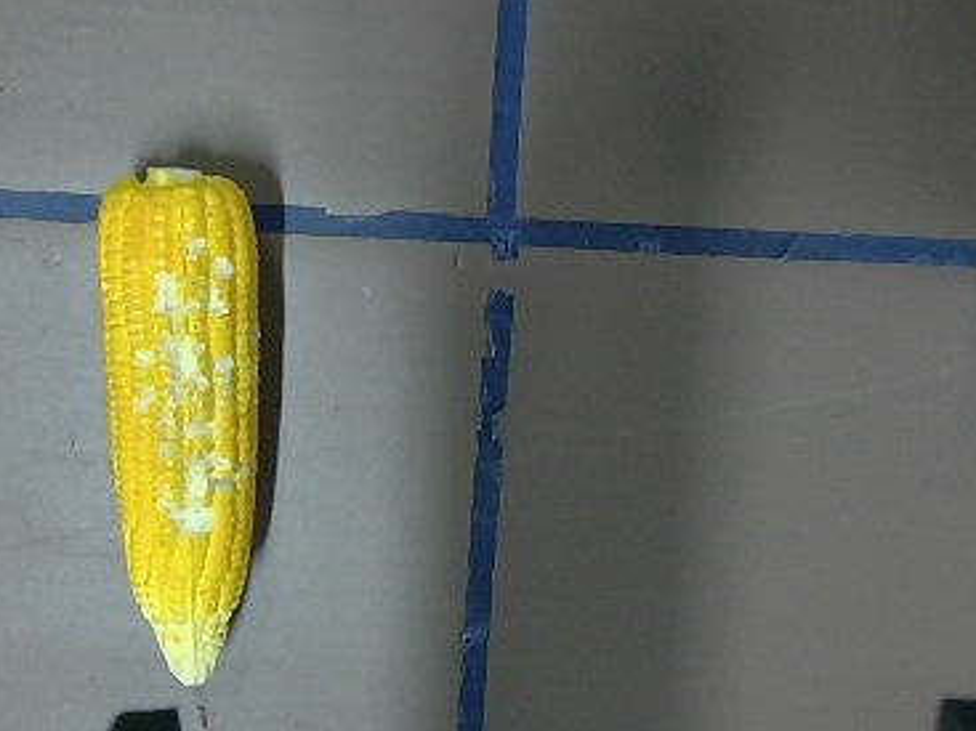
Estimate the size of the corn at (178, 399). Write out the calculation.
Actual size ≈ 17.8 cm
Edges: (178, 171), (178, 676)
Size in pixels = 676 − 171 = 505 px
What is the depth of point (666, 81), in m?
0.426
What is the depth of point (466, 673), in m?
0.471
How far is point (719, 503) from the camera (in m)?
0.460
